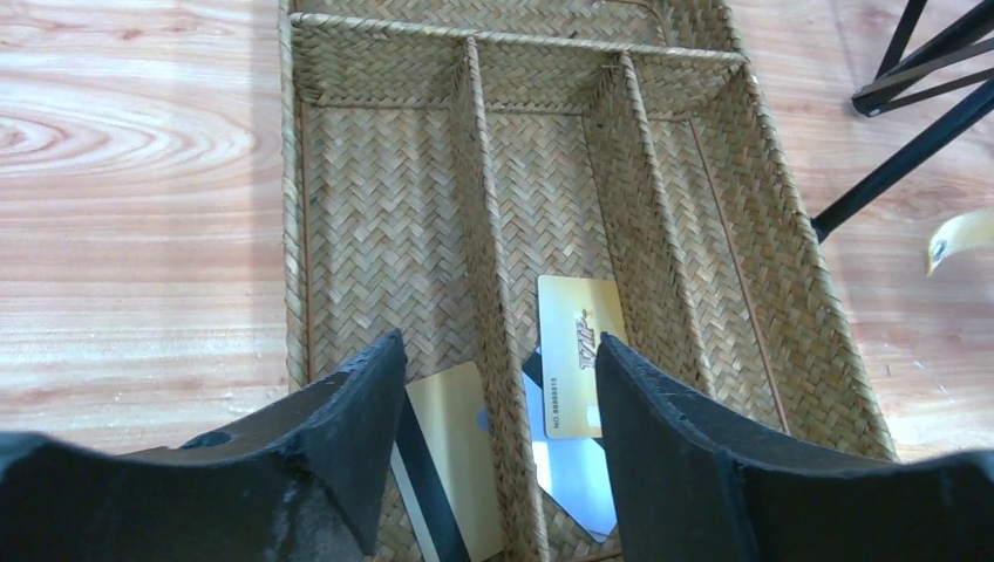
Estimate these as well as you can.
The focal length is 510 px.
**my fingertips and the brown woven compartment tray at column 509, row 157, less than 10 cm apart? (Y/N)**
N.

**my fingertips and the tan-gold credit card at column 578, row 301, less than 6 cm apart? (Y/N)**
N.

